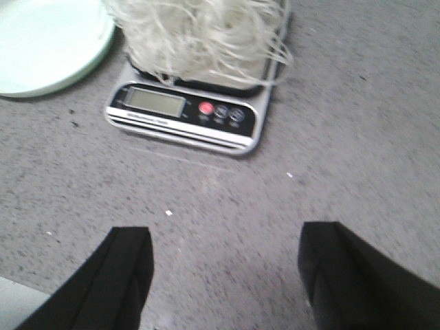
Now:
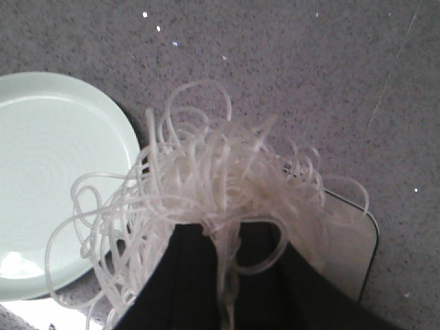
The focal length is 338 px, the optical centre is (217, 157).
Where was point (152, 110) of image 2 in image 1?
out of view
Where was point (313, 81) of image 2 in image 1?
out of view
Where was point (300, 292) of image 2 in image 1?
on the gripper
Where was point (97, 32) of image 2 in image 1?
out of view
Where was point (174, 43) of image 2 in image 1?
out of view
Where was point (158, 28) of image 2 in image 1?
out of view
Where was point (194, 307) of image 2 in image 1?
on the gripper
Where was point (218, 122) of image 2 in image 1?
out of view
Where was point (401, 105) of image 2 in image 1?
out of view
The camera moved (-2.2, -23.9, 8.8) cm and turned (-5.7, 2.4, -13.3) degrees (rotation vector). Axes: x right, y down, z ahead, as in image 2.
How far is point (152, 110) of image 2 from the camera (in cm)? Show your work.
In image 1: out of view, so can't triangulate
Depth by eye ~ 31.9 cm
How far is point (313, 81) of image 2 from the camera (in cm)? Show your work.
In image 1: out of view, so can't triangulate
Depth by eye ~ 34.8 cm
